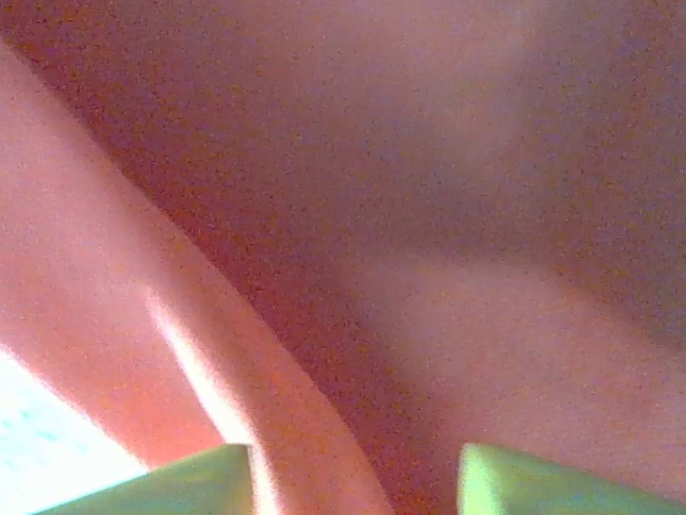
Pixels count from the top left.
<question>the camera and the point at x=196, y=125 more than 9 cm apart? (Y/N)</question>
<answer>Y</answer>
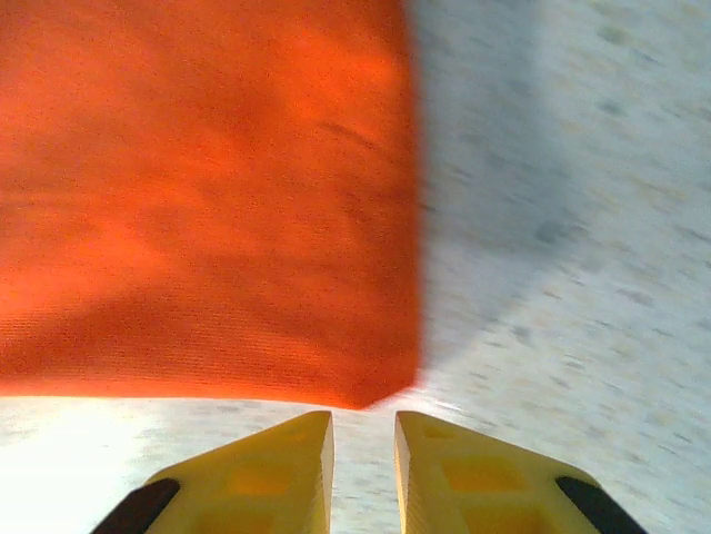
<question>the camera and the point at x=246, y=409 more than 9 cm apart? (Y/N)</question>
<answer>Y</answer>
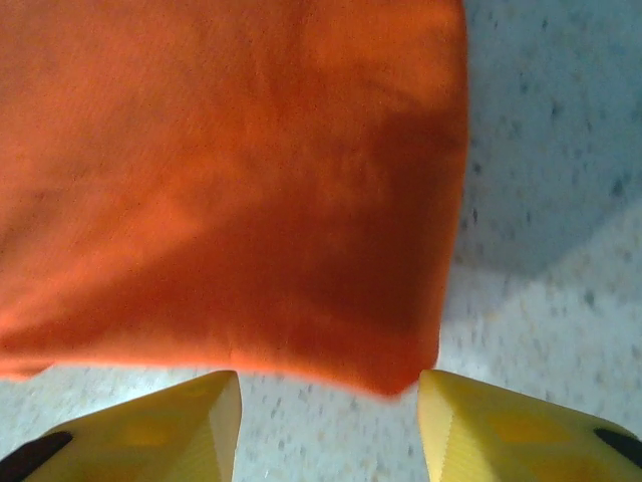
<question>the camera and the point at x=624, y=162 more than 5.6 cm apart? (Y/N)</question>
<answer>Y</answer>
